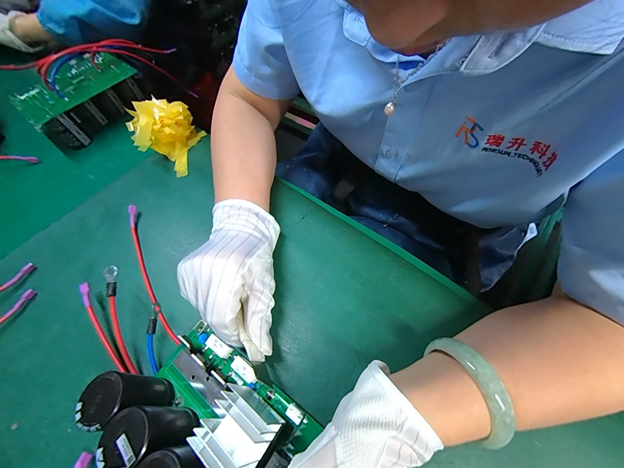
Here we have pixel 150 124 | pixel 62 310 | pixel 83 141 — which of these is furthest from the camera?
pixel 83 141

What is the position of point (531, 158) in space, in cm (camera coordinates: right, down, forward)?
(16.6, -5.7, 20.0)

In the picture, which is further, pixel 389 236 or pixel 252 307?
pixel 389 236

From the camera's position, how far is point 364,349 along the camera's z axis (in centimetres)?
24.4

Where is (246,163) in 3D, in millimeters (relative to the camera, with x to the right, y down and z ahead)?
(-74, -79, 299)

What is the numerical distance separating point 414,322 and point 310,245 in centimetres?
13.0

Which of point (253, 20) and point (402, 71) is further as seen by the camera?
point (253, 20)

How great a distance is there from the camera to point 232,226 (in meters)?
0.251

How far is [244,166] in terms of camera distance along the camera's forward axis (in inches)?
11.72

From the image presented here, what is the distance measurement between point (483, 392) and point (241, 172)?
0.925ft

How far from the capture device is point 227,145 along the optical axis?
31.2 centimetres

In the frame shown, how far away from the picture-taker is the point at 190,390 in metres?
0.225

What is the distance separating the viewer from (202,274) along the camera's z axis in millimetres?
209

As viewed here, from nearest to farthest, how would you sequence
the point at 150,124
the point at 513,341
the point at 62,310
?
the point at 513,341 → the point at 62,310 → the point at 150,124

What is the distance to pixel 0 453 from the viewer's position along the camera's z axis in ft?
0.705

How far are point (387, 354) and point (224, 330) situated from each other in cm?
14.4

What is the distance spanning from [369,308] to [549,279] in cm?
26.2

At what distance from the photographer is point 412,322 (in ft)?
0.826

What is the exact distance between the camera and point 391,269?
27.8 cm

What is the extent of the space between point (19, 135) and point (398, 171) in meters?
0.563

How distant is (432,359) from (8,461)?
13.67 inches

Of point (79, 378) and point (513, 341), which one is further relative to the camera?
point (79, 378)

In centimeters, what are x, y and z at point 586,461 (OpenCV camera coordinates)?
(20.2, 16.7, 19.5)
